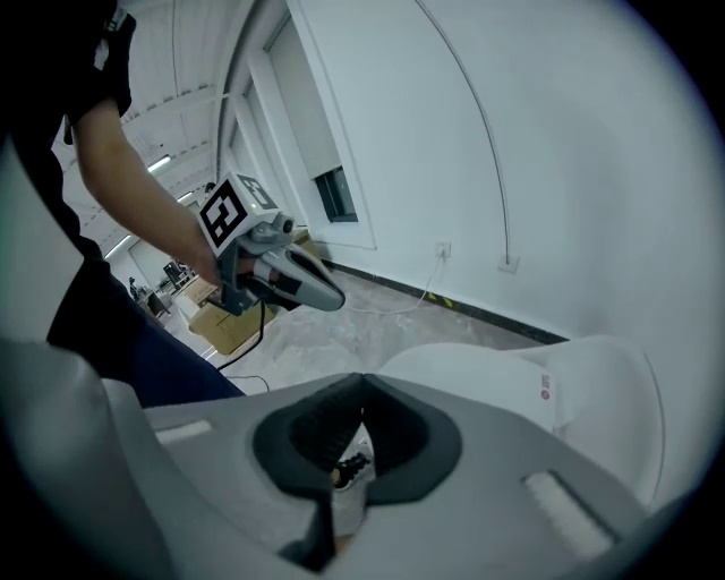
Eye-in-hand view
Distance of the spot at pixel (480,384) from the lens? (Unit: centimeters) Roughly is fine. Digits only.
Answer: 32
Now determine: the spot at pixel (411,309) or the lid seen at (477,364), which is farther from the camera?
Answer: spot at pixel (411,309)
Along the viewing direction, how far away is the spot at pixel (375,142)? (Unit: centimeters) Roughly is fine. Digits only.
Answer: 76
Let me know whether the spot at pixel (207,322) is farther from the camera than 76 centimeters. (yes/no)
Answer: yes
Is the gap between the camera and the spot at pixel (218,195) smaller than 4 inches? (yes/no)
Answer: no
